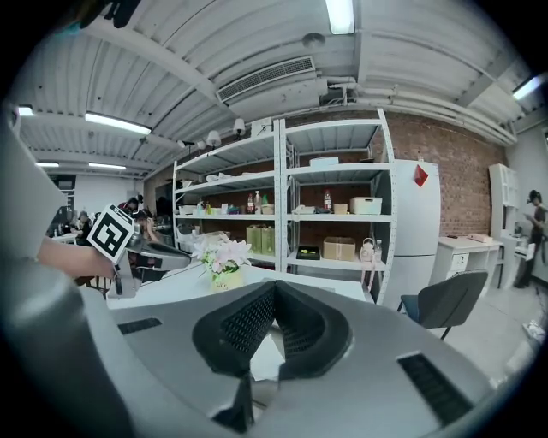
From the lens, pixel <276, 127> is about 1.14 m away.
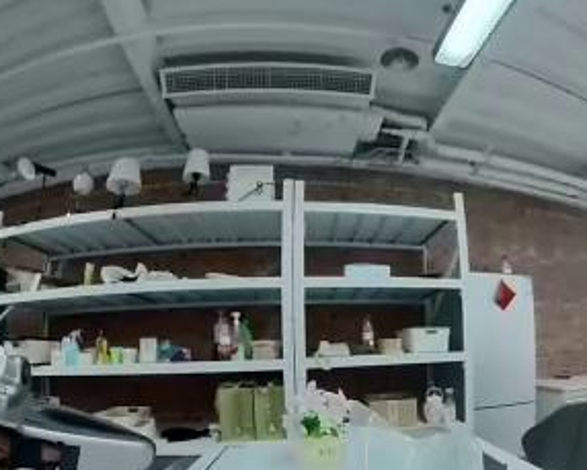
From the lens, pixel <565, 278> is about 2.27 m away.
